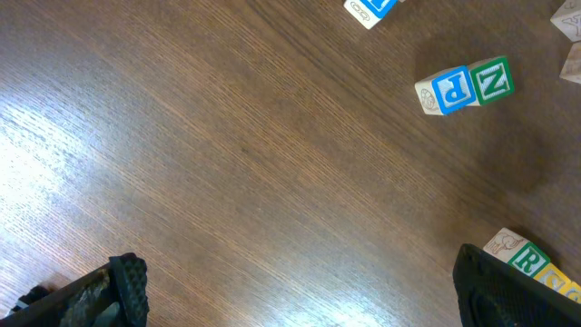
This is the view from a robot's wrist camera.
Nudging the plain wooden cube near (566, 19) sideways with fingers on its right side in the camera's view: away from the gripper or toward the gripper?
toward the gripper
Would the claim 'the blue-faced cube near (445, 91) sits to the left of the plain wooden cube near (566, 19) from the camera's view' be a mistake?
no
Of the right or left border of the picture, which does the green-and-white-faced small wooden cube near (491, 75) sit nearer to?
right
